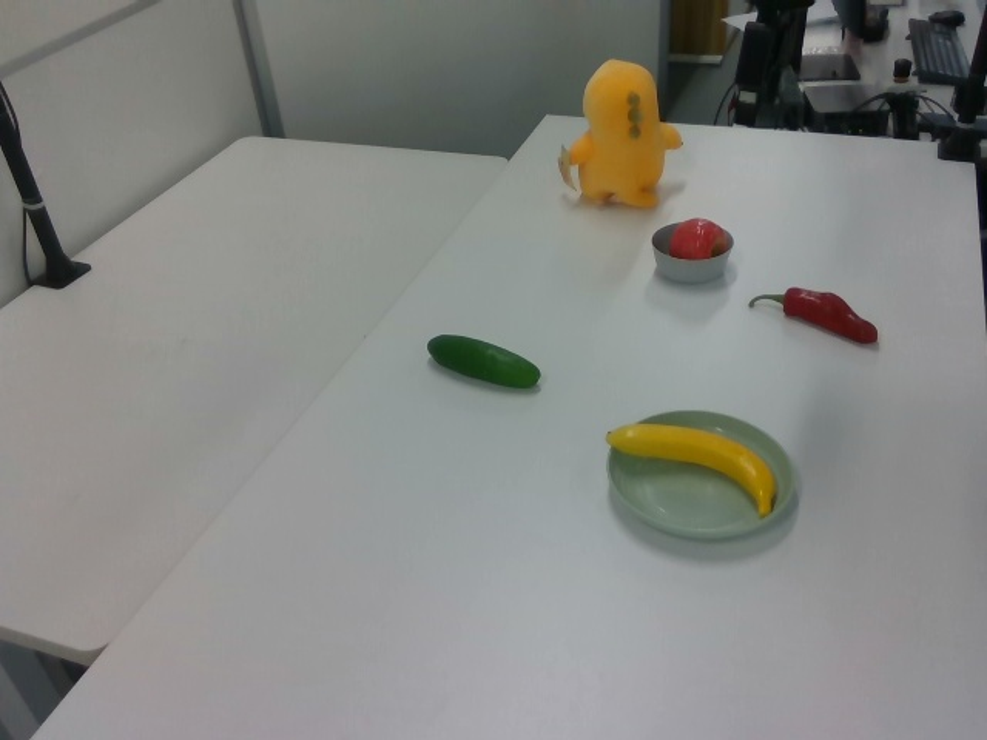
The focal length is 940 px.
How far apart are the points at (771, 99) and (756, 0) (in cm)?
14.1
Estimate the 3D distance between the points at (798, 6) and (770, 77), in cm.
11.5
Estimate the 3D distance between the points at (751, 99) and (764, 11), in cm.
8.4
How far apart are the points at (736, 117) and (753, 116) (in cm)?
1.8
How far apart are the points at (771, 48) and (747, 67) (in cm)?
3.1
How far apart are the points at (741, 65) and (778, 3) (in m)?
0.07
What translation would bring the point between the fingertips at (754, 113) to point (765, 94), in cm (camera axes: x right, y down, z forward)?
2.0, -2.8, 2.8
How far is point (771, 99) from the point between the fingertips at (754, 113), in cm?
4.4
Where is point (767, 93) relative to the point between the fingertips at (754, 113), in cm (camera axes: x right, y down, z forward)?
2.1, -3.0, 2.6
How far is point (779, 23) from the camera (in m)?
0.96
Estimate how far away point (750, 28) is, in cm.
92.1
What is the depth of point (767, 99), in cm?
105.1
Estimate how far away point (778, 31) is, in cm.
95.7
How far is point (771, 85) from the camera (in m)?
1.04
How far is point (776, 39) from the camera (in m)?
0.95
